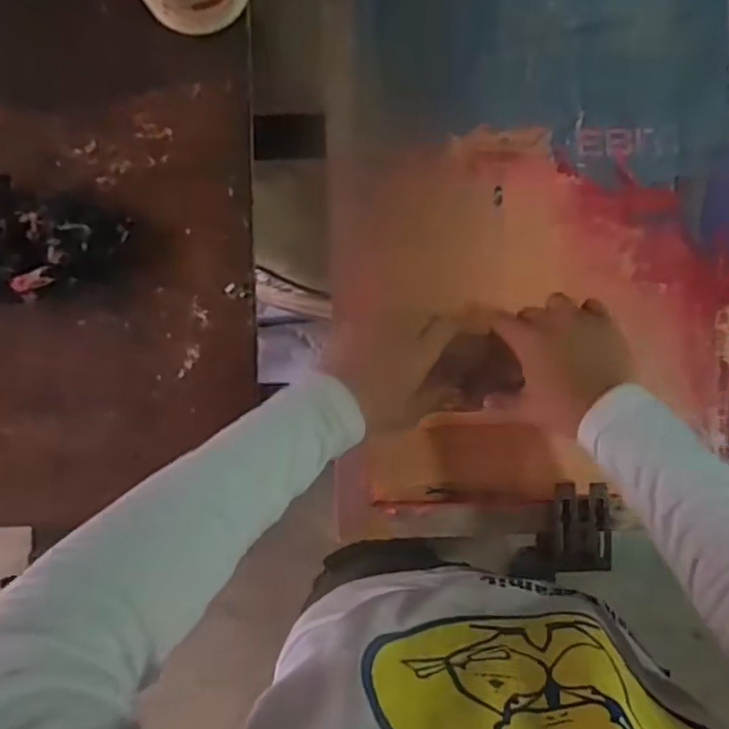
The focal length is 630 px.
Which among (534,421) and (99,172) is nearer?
(534,421)

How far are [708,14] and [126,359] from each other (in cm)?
67.8

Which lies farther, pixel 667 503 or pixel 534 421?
pixel 534 421

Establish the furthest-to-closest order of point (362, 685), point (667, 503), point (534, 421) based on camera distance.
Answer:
point (534, 421) > point (667, 503) > point (362, 685)

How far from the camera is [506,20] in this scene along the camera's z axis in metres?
0.661

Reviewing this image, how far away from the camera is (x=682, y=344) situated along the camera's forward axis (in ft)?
1.942

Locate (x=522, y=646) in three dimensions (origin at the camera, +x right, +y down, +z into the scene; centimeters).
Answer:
(10.3, 18.2, 37.0)

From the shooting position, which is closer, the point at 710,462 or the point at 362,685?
the point at 362,685

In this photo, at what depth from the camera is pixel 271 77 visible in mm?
1366

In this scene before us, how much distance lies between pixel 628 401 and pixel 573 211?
264 millimetres

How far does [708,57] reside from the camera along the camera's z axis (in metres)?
0.647

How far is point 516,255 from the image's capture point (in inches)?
25.06

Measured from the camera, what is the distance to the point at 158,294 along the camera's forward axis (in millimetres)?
659

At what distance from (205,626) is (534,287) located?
125.5 centimetres

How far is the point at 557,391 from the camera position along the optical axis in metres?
0.478

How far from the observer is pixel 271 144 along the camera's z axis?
1.142 meters

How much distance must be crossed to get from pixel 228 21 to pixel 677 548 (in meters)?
0.657

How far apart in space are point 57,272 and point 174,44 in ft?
0.868

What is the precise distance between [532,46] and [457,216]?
18.0 centimetres

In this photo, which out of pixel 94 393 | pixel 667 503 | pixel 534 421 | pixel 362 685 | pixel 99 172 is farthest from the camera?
pixel 99 172

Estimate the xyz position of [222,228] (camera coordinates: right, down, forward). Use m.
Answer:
(-0.131, -0.126, 0.666)

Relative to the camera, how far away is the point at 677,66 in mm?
646

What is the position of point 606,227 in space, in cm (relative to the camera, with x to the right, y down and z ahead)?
(24.6, -13.3, 62.1)
